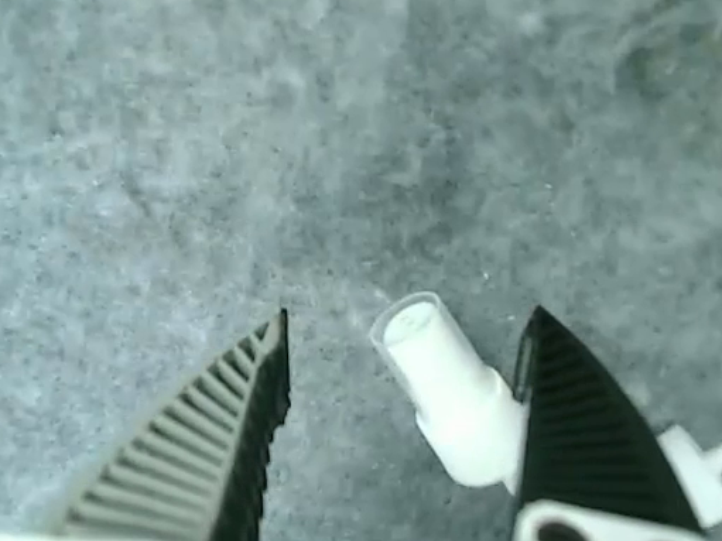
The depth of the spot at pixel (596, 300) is 15.2 cm.
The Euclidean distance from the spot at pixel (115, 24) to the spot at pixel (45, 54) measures 1.6 cm.
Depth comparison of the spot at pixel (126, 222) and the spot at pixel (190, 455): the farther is the spot at pixel (126, 222).
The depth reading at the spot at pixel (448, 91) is 13.4 cm.
